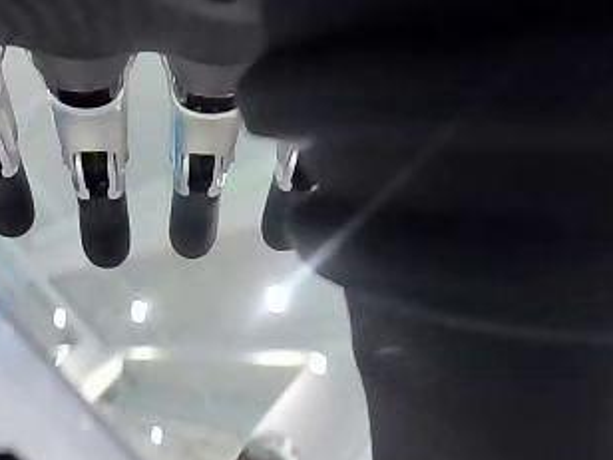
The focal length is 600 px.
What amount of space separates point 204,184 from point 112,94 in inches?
1.18

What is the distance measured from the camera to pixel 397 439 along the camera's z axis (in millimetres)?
73

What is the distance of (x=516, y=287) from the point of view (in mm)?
54

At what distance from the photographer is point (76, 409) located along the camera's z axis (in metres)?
0.524

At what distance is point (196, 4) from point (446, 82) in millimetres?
24

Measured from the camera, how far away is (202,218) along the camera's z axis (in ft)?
0.514

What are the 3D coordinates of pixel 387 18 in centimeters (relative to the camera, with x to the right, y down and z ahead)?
(0.6, -1.6, 5.1)

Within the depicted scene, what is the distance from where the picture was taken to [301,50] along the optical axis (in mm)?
54

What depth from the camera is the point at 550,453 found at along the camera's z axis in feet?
0.211

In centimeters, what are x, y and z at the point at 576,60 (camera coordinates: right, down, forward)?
(1.9, -1.1, 4.8)

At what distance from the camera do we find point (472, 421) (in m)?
0.065

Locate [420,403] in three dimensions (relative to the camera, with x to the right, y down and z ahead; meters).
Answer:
(0.013, 0.019, 0.067)

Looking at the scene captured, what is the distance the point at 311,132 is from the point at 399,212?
0.42 inches

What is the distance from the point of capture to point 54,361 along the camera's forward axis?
20.38 inches

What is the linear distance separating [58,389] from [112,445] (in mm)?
79

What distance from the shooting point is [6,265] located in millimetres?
505
